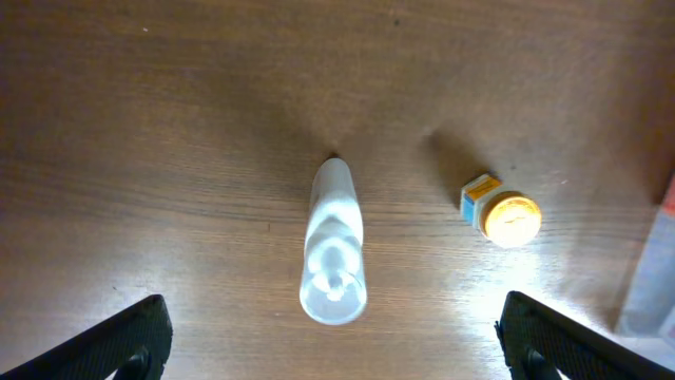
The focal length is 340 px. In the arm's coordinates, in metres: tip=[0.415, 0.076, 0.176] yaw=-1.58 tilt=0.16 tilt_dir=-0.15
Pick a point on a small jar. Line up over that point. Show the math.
Small jar: pixel (498, 210)
Spot straight below the gripper: (332, 201)
Gap right in the image ≈ 0.115 m
Gap up in the image ≈ -0.021 m
Image right, in the arm's axes = (cos(yaw), sin(yaw)) = (cos(-1.58), sin(-1.58)) = (-0.009, -1.000)
Image up, in the arm's axes = (-sin(yaw), cos(yaw)) = (1.000, -0.009)
Move = gap right × image right + gap up × image up = 0.115 × (-0.009, -1.000) + (-0.021) × (1.000, -0.009) = (-0.022, -0.115) m
Goal = tip + move = (0.415, 0.076) + (-0.022, -0.115) = (0.393, -0.039) m
Distance to move = √((-0.022)² + (-0.115)²) = 0.117 m
Lined up before the move (within 0.02 m)? 0.117 ≥ 0.02, so no
